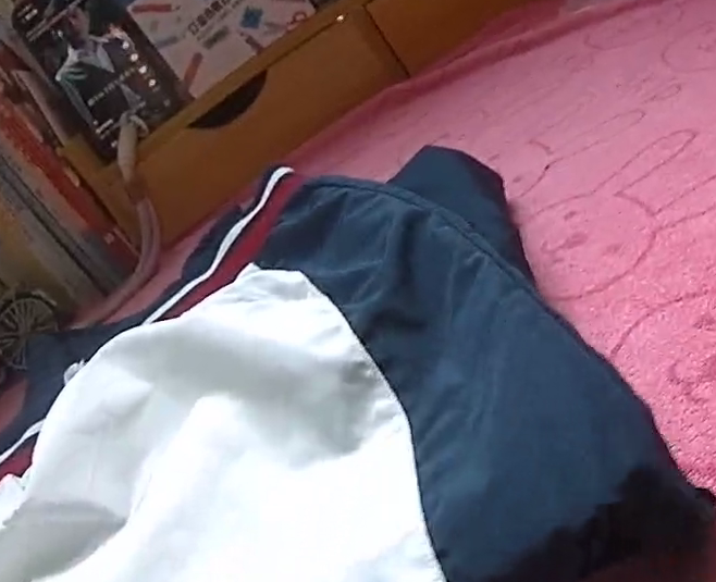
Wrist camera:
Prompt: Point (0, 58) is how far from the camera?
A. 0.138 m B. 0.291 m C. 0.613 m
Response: C. 0.613 m

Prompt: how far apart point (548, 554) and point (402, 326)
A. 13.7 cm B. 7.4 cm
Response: B. 7.4 cm

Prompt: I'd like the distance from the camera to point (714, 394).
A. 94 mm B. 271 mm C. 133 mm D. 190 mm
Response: D. 190 mm

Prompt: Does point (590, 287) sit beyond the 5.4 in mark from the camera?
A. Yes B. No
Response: A. Yes

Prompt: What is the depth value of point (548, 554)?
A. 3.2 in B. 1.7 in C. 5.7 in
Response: C. 5.7 in

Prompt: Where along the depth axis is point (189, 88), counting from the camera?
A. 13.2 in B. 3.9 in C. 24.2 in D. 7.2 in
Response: C. 24.2 in

